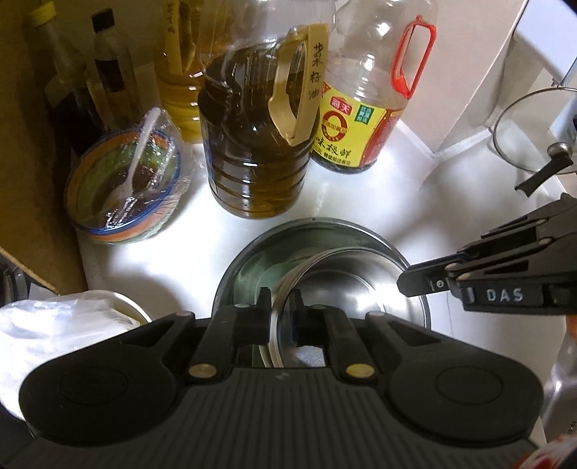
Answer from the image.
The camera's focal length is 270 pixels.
Estimate the distance from the camera to the large steel bowl at pixel (249, 267). Measure in millimetres. Answer in JSON.
Answer:
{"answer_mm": 245}
Please compute the straight-line distance between the oil bottle at pixel (256, 152) and the spot at pixel (481, 279). Measure in millimetres. Answer in JSON.
Answer:
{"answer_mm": 180}
How far back from the spot at pixel (335, 400) is the spot at pixel (314, 72) along the optical axis (millimetres)? Answer in JSON.
Answer:
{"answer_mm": 99}
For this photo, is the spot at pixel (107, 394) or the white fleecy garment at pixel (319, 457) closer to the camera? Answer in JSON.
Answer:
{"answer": null}
